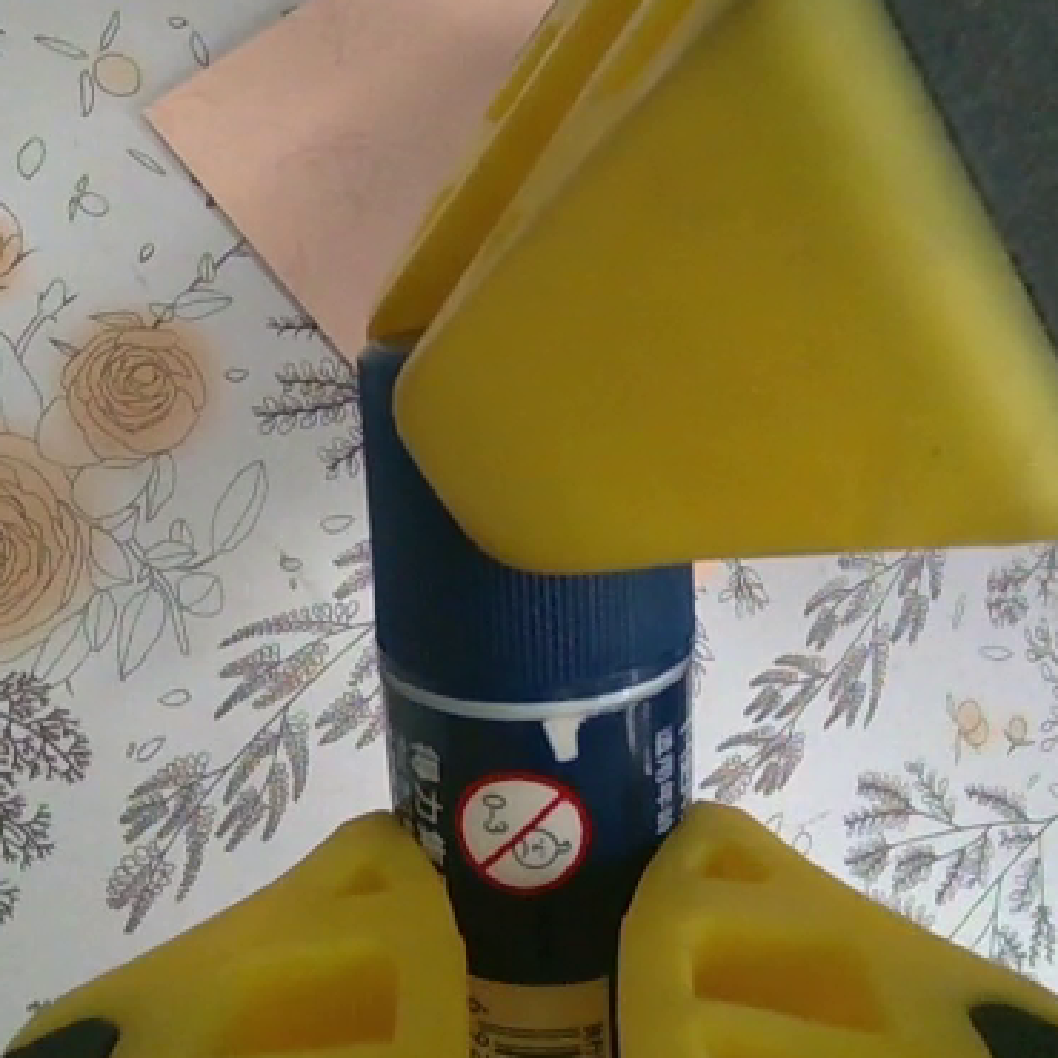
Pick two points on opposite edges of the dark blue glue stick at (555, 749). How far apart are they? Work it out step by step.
Real span: about 2.3 cm
Opposite edges: (391, 761), (687, 741)
Apparent span = sqrt((687 - 391)^2 + (761 - 741)^2) = 297 px
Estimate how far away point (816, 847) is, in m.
0.28
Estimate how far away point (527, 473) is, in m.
0.07
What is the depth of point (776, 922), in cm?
7.3
